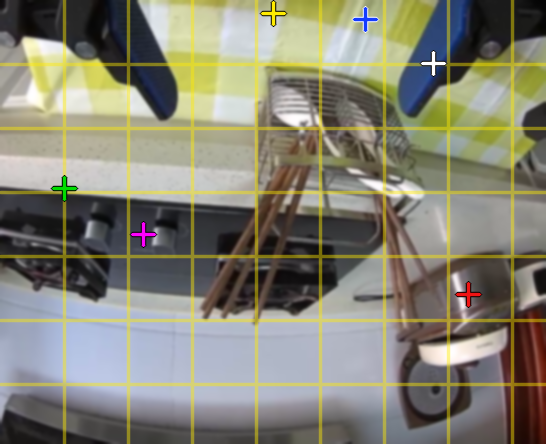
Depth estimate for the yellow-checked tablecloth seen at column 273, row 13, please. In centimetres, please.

25.2

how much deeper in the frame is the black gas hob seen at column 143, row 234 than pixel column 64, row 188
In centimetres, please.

10.3

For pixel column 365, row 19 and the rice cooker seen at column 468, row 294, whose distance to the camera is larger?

rice cooker seen at column 468, row 294

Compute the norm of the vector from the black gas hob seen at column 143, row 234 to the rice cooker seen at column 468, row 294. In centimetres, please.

66.8

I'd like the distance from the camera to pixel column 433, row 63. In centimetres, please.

7.9

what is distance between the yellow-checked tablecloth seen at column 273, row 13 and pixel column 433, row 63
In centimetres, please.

23.6

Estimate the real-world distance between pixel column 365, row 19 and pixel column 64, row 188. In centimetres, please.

40.8

